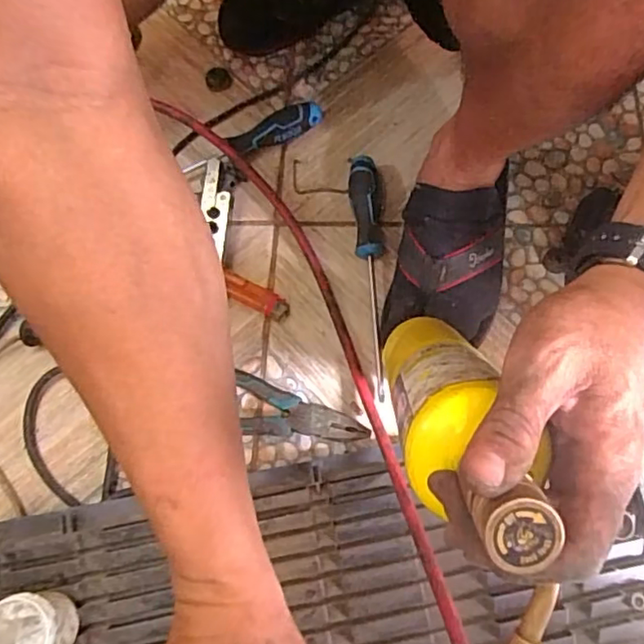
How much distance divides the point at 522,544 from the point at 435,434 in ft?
0.251

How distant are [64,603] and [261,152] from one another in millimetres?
454

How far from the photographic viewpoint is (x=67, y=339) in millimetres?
278

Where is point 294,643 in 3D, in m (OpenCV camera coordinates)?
(-0.012, 0.146, 0.279)

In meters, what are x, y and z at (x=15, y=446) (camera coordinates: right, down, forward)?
(-0.278, 0.113, 0.580)

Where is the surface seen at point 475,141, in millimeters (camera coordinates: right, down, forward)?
(122, -143, 454)

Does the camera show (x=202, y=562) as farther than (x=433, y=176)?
No

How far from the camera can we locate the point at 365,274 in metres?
0.596

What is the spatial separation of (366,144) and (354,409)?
0.294 m

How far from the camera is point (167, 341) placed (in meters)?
0.278

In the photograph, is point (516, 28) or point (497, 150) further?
point (497, 150)

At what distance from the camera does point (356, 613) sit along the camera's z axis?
1.579ft

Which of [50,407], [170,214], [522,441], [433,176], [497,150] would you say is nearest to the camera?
[522,441]

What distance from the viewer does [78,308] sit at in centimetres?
26.9

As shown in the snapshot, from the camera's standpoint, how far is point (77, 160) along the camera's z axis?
268 mm

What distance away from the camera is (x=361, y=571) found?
19.42 inches

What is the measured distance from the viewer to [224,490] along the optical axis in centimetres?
28.7

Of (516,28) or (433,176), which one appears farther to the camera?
(433,176)

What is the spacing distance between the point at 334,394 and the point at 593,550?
35.8 cm

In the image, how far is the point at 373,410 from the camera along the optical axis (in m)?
0.537

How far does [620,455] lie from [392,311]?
1.076 feet

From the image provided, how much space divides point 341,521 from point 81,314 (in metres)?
0.316

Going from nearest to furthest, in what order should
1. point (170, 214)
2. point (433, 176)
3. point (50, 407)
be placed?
point (170, 214), point (433, 176), point (50, 407)
